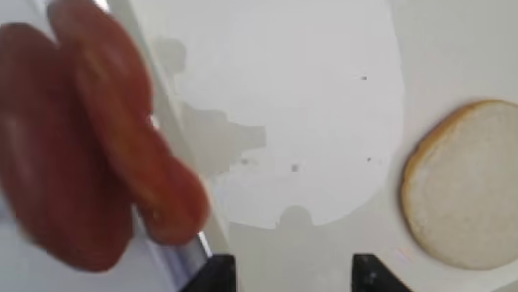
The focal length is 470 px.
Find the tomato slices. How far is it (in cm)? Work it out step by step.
Location: (82, 145)
Opposite edges: (24, 23), (128, 243)
Apparent span = √((128 − 24)² + (243 − 23)²) = 243 px
True span ≈ 8.0 cm
Distance = focal length × true span ÷ apparent span = 470 × 8.0 ÷ 243 = 15.5 cm
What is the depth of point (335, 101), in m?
0.221
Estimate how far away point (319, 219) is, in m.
0.235
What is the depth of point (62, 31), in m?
0.137
